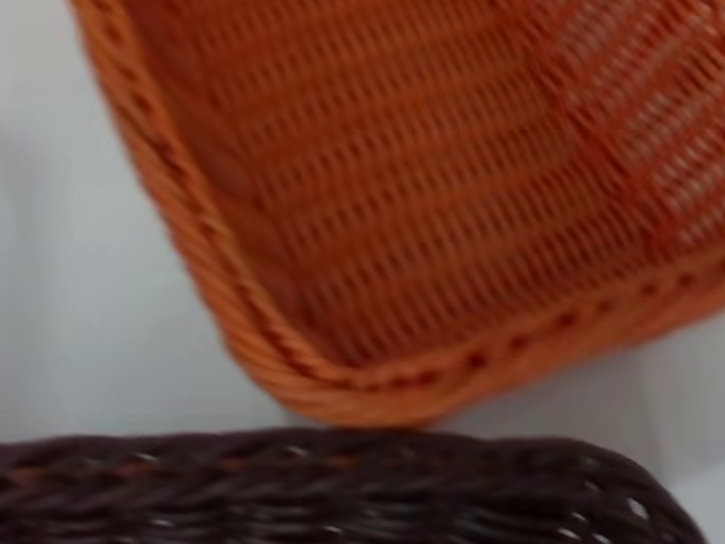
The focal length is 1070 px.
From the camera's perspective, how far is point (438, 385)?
0.253m

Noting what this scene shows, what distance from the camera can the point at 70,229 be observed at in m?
0.377

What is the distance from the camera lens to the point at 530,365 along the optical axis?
25.7cm

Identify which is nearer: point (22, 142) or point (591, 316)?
point (591, 316)

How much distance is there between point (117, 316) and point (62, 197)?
51 millimetres

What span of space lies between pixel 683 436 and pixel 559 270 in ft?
0.227

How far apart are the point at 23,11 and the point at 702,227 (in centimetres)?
26.7

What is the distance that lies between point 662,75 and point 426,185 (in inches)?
3.61

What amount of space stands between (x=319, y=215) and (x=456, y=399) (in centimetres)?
13.5

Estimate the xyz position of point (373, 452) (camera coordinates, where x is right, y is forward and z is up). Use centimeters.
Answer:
(0.3, 25.3, -4.2)

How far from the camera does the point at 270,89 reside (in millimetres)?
396

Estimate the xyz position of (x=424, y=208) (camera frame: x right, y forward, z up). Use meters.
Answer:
(0.022, 0.378, 0.023)

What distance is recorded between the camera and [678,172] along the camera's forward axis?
0.369 m

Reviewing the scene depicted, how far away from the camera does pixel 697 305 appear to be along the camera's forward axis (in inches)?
10.63

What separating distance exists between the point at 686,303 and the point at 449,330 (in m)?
0.103

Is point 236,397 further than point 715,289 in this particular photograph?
Yes

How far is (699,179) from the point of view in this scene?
36.2 centimetres

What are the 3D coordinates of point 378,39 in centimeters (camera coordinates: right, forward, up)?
(0.6, 41.3, 9.0)

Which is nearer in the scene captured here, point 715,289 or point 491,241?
point 715,289

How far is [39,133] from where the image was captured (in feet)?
1.291

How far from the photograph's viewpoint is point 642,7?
14.67 inches
